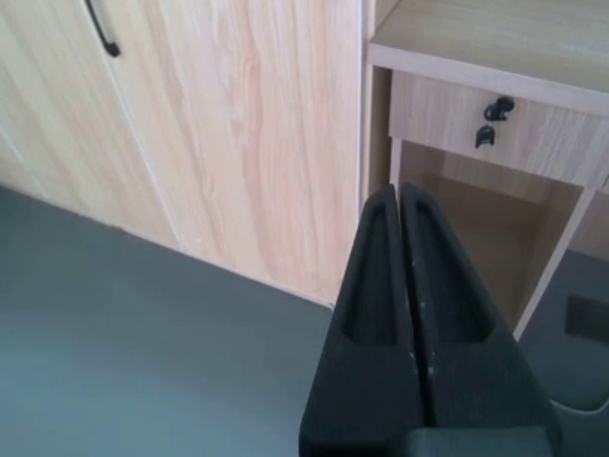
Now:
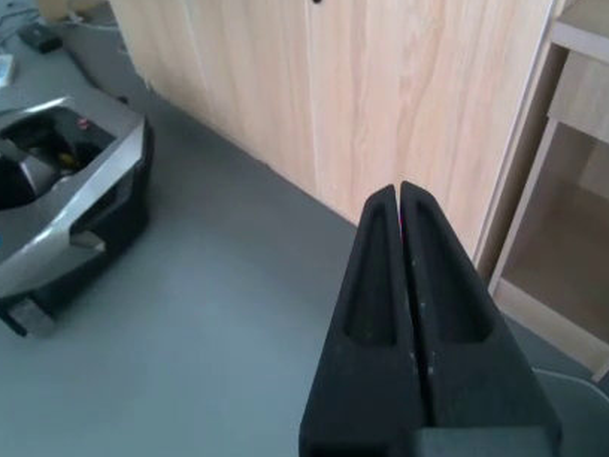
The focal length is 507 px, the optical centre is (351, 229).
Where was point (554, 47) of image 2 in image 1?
[376, 69]
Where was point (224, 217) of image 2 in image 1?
[81, 301]
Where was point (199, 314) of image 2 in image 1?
[72, 425]
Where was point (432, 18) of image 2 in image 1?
[244, 56]
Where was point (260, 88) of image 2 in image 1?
[83, 153]
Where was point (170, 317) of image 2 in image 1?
[37, 440]
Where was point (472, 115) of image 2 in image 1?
[316, 147]
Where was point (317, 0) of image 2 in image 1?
[115, 54]
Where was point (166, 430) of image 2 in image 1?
out of view
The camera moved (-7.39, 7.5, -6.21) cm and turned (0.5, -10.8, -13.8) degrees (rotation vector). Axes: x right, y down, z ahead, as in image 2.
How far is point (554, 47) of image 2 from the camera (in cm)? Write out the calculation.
Same point in image 1: (376, 69)
Lens distortion: small
Corrected for the turn = (376, 69) rotated by (-0.5, 10.8, 13.8) degrees = (511, 91)
Disparity in y = 91 - 47 = 44 px
Pixels from centre = 91 - 229 = -138 px
Depth = (focal length * move down - pixels from centre * move ahead) / disparity = (507 * 7.5 - (-138) * (-6.21)) / 44 = (3802.5 - 856.98) / 44 = 2945.52 / 44 = 66.9 cm
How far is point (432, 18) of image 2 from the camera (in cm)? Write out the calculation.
Same point in image 1: (244, 56)
Lens distortion: small
Corrected for the turn = (244, 56) rotated by (-0.5, 10.8, 13.8) degrees = (383, 54)
Disparity in x = 383 - 432 = -49 px
Pixels from centre = 383 - 351 = 32 px
Depth = (focal length * move right - pixels from centre * move ahead) / disparity = (507 * (-7.39) - 32 * (-6.21)) / (-49) = (-3746.73 - (-198.72)) / (-49) = -3548.01 / (-49) = 72.4 cm
